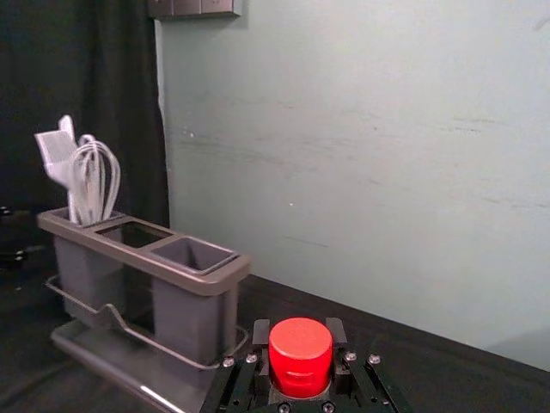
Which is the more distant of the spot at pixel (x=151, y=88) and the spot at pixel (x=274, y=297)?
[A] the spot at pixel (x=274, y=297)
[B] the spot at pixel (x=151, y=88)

B

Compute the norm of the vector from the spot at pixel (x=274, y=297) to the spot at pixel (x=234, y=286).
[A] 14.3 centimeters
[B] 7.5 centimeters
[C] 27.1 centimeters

C

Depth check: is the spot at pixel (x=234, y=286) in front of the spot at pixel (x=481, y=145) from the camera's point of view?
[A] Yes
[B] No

A

